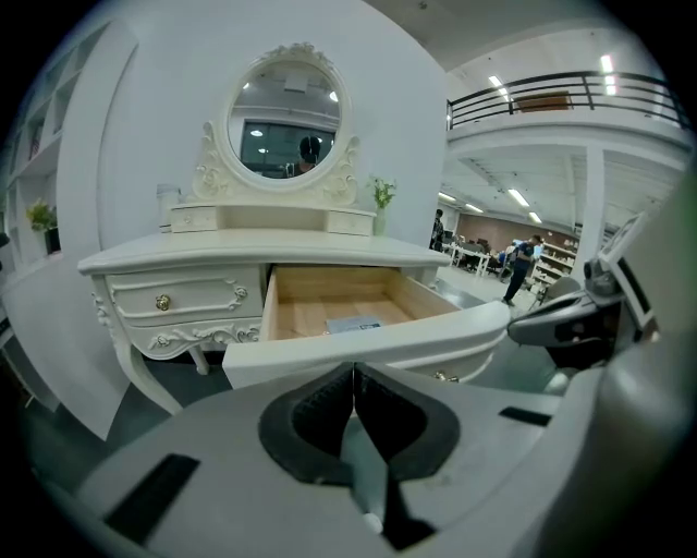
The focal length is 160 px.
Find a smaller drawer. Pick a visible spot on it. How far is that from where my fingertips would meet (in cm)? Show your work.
Where the fingertips would meet: at (360, 354), depth ≈ 11.0 cm
Smaller drawer: at (344, 223), depth ≈ 57.3 cm
Ahead = object depth − fingertip depth = 57.3 − 11.0 = 46.3 cm
Right of the fingertips ≈ -2.6 cm
Down from the fingertips ≈ -25.6 cm
Total distance = √(ahead² + right² + down²) = √(46.3² + (-2.6)² + (-25.6)²) = 53.0 cm
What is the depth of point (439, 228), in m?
3.22
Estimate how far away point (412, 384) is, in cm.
7.2
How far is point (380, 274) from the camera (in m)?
0.43
